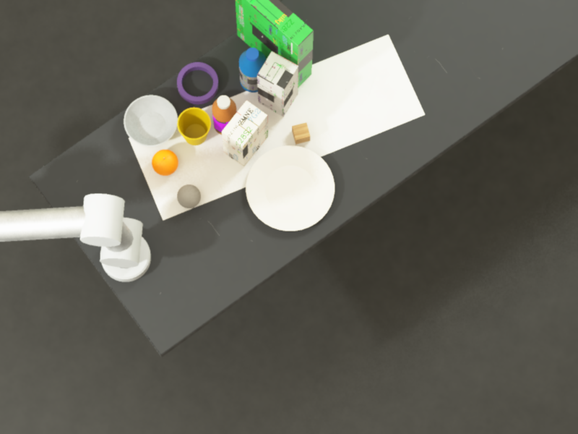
| the bowl at column 150, row 121 distance from viewpoint (metres) | 5.03 |
| depth at the box at column 245, row 133 (metres) | 4.85 |
| the bottle at column 251, row 69 camera distance (metres) | 4.91 |
| true distance the bowl at column 150, row 121 to the bottle at column 251, row 69 (metres) | 0.29 |
